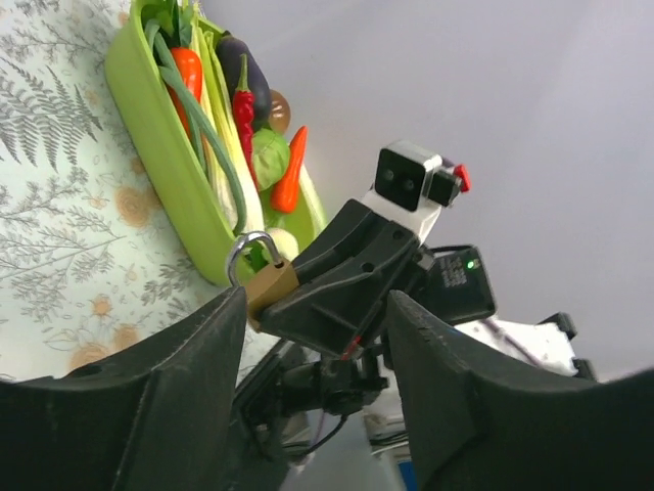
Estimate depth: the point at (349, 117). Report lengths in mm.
742 mm
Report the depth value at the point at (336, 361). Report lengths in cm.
50 cm
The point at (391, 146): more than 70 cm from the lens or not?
No
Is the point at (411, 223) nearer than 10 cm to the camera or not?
No
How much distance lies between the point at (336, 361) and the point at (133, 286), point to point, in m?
0.26 m
